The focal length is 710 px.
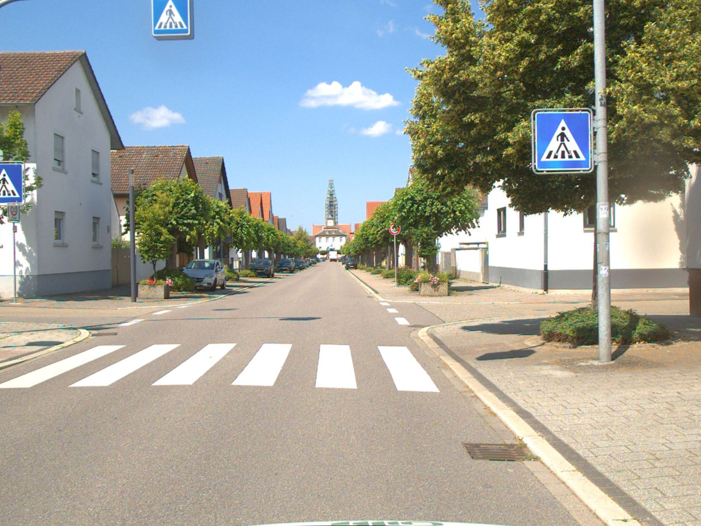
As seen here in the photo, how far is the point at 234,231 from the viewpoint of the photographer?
155 feet

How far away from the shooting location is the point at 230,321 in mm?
17054

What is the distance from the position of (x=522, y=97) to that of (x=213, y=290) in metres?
25.4

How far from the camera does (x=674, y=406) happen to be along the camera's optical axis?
23.1ft

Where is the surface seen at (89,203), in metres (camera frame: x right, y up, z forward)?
(-11.32, 2.46, 30.63)

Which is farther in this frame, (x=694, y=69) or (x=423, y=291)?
(x=423, y=291)

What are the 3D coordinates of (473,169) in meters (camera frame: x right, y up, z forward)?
(2.27, 1.63, 13.03)

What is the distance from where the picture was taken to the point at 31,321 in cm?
1753

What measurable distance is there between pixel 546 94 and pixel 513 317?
22.8 ft

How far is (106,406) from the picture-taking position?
24.8 ft

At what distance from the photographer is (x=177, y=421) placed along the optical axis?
665 centimetres

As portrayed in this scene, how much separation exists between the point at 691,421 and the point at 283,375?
488 cm

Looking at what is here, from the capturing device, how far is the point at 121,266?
116ft

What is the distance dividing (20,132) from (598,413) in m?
21.5

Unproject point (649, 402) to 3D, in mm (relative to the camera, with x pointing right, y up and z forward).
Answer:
(3065, -1361, 7278)

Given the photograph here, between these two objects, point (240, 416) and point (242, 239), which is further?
point (242, 239)

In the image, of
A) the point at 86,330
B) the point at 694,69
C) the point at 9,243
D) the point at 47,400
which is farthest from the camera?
the point at 9,243

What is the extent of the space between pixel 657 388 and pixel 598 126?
3.52 m

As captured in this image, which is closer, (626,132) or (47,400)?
(47,400)

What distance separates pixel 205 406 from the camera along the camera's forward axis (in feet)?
24.1

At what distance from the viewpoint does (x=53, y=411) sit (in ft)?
24.1

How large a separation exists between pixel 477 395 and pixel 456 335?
5.73 metres

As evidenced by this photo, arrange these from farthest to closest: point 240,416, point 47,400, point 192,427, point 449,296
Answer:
1. point 449,296
2. point 47,400
3. point 240,416
4. point 192,427
